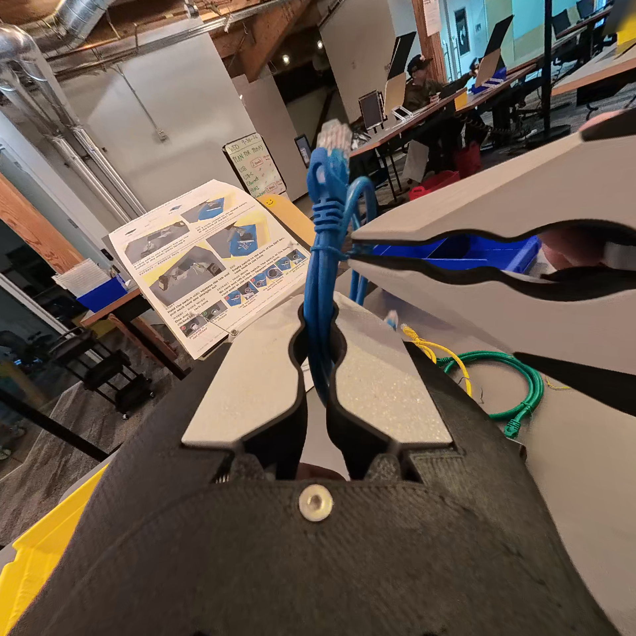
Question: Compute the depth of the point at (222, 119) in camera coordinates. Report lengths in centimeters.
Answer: 406.9 cm

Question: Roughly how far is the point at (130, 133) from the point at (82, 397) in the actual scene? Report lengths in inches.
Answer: 133.7 in

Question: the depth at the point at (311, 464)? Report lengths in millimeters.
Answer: 387 mm

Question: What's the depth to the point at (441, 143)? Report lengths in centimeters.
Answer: 298.6 cm

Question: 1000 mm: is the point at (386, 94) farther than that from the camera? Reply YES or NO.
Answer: YES

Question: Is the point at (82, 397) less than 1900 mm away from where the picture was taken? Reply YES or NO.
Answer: NO

